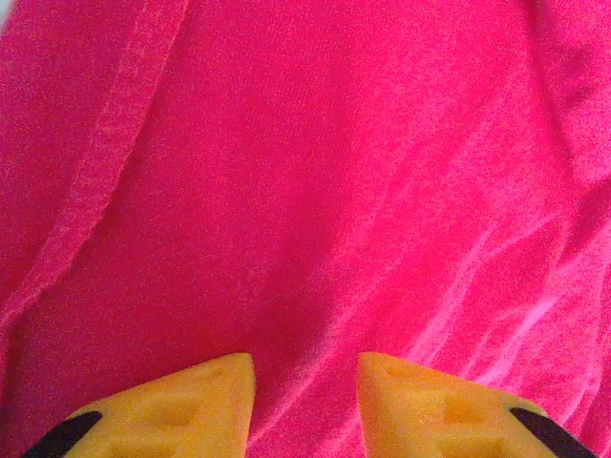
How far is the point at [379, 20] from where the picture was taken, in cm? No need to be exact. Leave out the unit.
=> 8
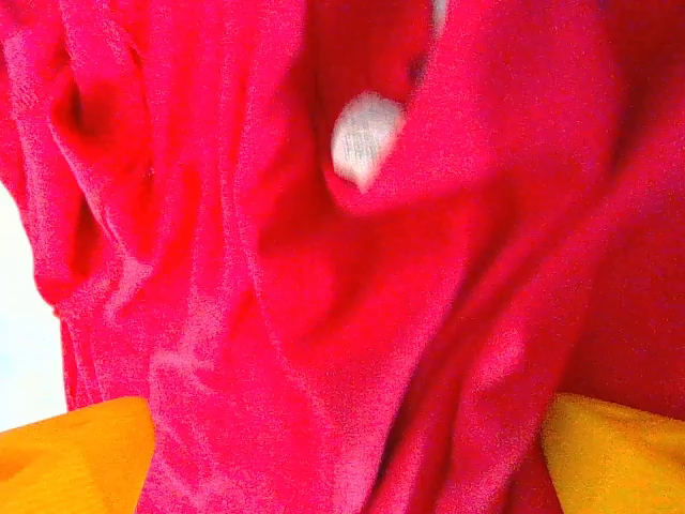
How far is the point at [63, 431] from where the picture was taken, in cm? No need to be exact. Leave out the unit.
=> 7
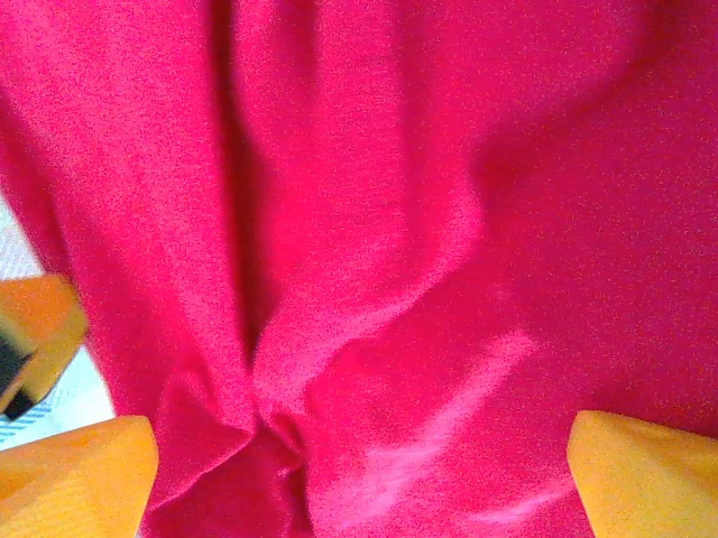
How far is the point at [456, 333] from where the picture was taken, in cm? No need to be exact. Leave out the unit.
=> 10
